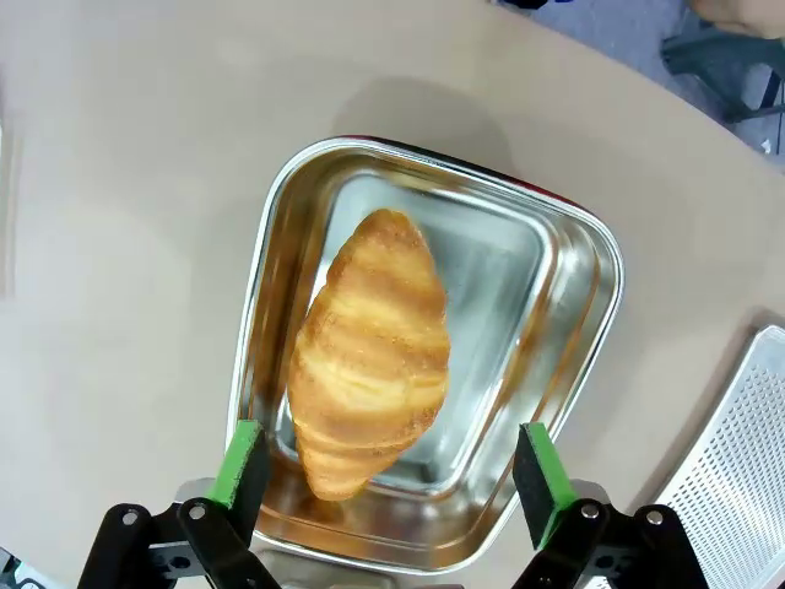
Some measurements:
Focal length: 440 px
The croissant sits 7 in from the camera.
